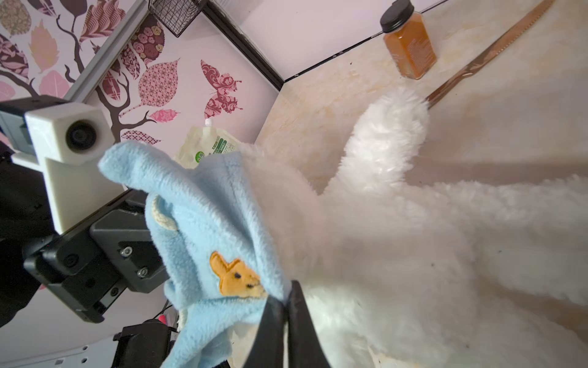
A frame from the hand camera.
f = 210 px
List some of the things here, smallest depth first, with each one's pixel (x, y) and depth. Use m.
1. orange spice jar: [406, 37], 0.301 m
2. white green pouch: [199, 142], 0.543 m

